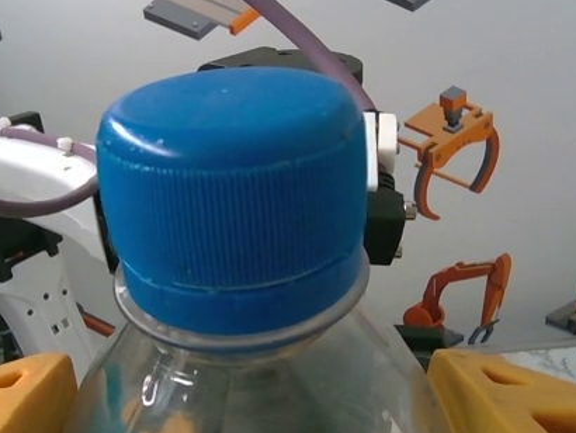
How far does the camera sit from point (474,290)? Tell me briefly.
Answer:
In camera coordinates, point (474,290) has a depth of 33.3 inches.
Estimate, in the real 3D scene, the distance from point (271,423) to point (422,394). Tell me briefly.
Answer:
The straight-line distance between point (271,423) and point (422,394) is 1.1 inches.
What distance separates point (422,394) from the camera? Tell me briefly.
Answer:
The z-distance from the camera to point (422,394) is 3.5 inches.
